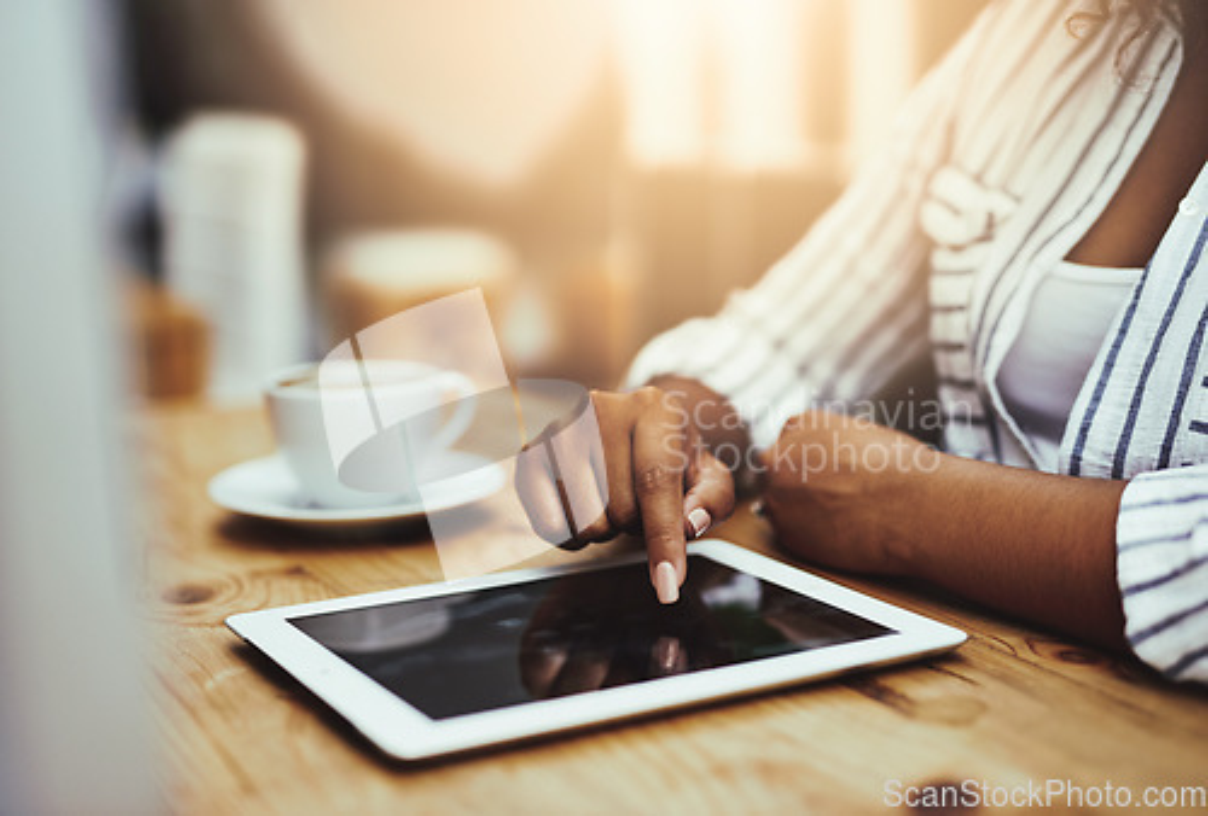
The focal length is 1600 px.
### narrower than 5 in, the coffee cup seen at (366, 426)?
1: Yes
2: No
1

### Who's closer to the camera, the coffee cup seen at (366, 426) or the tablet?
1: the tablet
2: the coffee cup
1

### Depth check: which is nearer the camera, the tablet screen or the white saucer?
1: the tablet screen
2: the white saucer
1

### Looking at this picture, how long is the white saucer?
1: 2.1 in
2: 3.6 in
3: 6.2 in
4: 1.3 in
3

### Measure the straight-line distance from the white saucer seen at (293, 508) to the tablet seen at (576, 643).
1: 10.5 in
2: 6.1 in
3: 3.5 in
1

